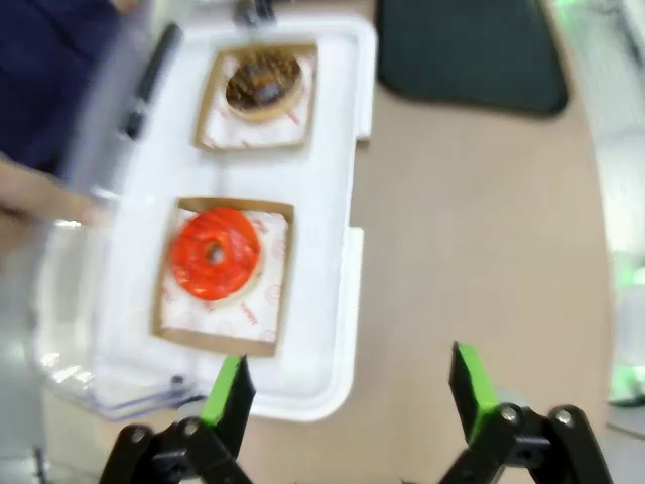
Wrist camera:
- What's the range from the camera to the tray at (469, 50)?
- 403mm
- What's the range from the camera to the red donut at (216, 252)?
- 345mm
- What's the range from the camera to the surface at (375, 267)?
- 352mm
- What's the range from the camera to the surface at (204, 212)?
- 344mm
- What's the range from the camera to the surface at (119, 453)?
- 77mm
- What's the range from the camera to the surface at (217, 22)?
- 425mm
